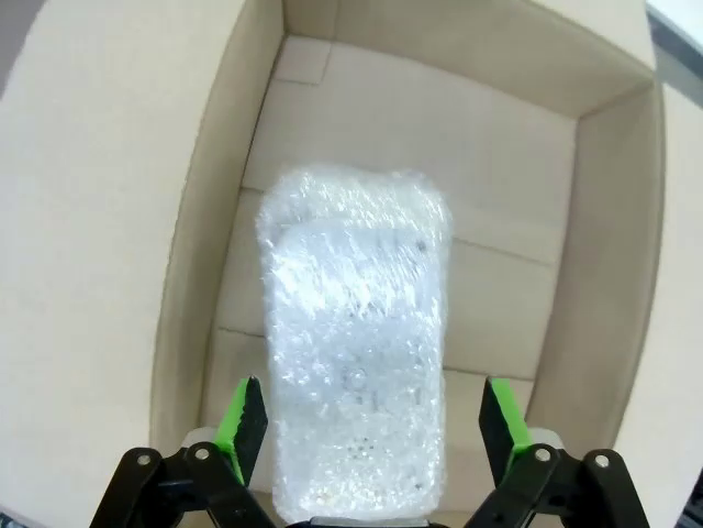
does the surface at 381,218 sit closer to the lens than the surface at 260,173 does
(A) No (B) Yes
B
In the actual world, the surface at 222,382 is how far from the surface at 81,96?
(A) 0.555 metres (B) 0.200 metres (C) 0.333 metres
B
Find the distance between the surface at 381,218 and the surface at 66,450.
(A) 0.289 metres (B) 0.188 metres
B
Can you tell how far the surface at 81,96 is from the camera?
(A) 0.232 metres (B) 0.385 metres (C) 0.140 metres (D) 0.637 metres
C
